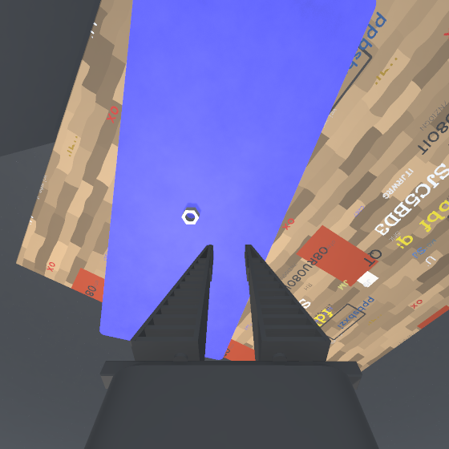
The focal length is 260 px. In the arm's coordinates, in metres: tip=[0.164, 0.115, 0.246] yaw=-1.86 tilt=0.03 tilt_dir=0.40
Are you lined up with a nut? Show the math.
Nut: at (190, 220)
Going straight down, the gripper lands at: (231, 160)
Gap right in the image ≈ -0.071 m
Gap up in the image ≈ -0.099 m
Image right, in the arm's axes = (cos(yaw), sin(yaw)) = (cos(-1.86), sin(-1.86)) = (-0.285, -0.958)
Image up, in the arm's axes = (-sin(yaw), cos(yaw)) = (0.958, -0.285)
Move = gap right · image right + gap up · image up = -0.071 · (-0.285, -0.958) + (-0.099) · (0.958, -0.285) = (-0.075, 0.096) m
Target = tip + move = (0.164, 0.115) + (-0.075, 0.096) = (0.089, 0.211) m
Length of the move = √((-0.075)² + 0.096²) = 0.122 m
Lined up (within 0.02 m)? 0.122 ≥ 0.02, so no
